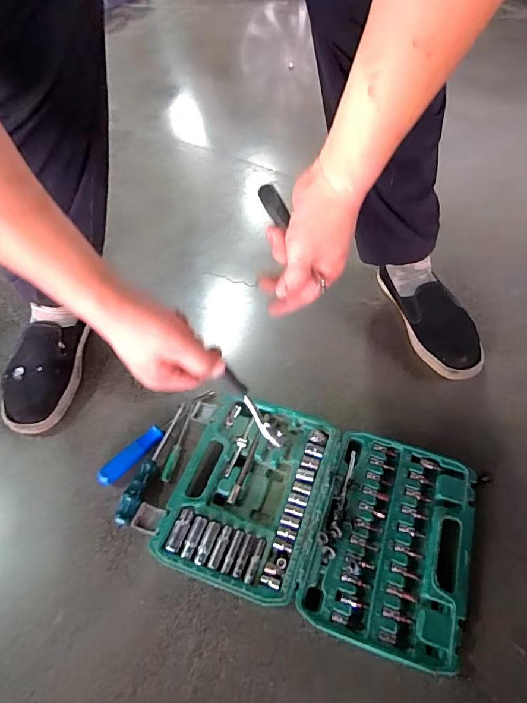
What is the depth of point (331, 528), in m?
0.532
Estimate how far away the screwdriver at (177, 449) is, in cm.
61.3
